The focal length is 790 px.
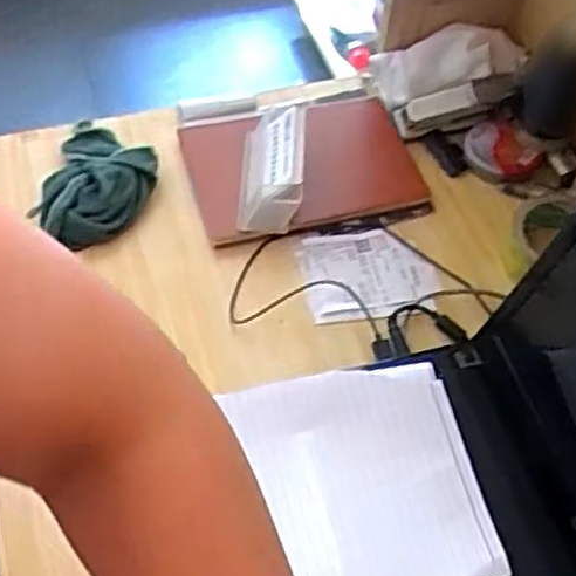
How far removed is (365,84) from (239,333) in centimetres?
30.6

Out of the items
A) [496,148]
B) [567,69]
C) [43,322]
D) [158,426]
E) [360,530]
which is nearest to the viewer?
[43,322]

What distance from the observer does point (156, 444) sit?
0.310 metres

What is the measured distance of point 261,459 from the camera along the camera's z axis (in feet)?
1.775

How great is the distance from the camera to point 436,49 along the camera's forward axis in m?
0.755

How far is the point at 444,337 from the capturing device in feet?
2.077

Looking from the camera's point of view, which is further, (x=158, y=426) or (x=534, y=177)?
(x=534, y=177)

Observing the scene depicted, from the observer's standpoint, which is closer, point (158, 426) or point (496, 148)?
point (158, 426)

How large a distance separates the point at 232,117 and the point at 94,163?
0.142 m

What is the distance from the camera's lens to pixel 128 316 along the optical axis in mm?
295

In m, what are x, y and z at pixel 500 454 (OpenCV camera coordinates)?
(0.158, 0.124, 0.588)

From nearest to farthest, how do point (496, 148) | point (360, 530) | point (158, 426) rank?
point (158, 426), point (360, 530), point (496, 148)

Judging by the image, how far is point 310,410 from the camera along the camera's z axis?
0.557 meters

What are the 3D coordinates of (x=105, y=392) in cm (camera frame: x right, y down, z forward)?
(-6.9, 4.0, 29.8)

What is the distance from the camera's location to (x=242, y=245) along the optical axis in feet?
2.259

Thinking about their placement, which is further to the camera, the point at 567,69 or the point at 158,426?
the point at 567,69

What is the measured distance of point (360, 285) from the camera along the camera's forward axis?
67.0 centimetres

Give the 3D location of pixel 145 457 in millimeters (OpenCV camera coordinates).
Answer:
(-56, 66, 310)

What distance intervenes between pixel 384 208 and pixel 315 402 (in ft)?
0.764

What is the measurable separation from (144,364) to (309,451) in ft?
0.877

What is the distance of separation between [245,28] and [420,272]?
141.8 cm

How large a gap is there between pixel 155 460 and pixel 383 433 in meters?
0.271

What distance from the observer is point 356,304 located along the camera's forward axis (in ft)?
2.149
